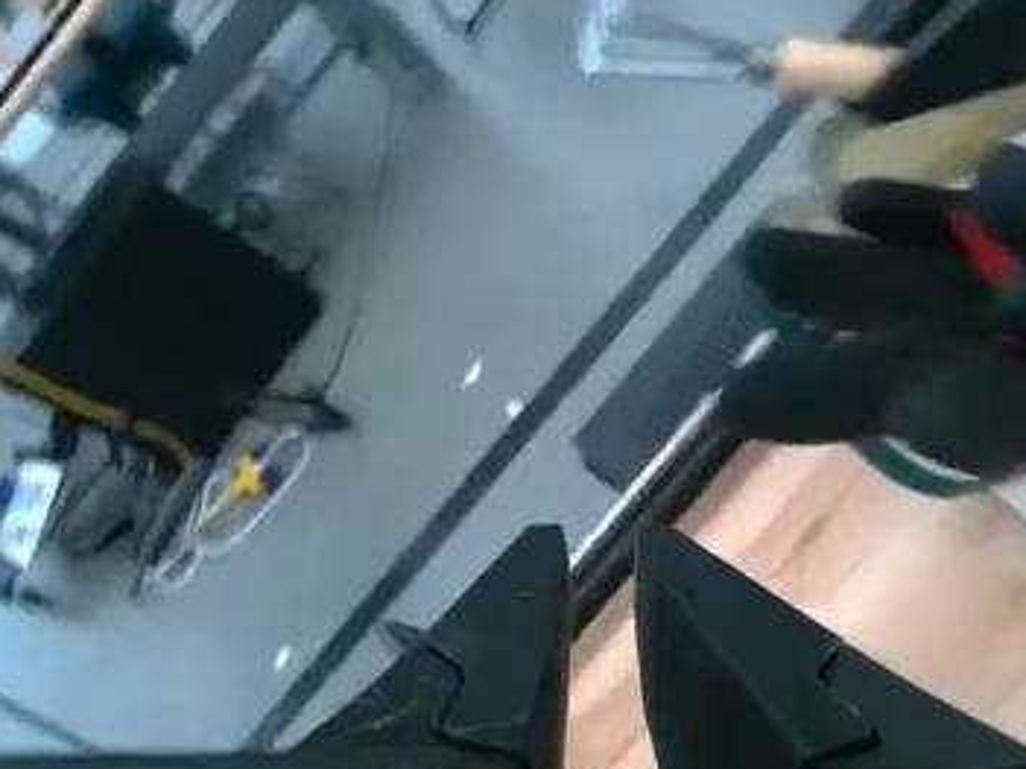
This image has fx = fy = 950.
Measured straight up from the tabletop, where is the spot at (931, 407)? Its height is 0.197m.
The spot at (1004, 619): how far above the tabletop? It's 0.000m up.
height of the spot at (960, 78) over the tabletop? Its height is 0.192m.
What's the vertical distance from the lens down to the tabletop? The camera is at 0.420m.
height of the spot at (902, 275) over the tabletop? Its height is 0.176m.
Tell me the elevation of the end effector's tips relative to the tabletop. I'd estimate 0.331m.
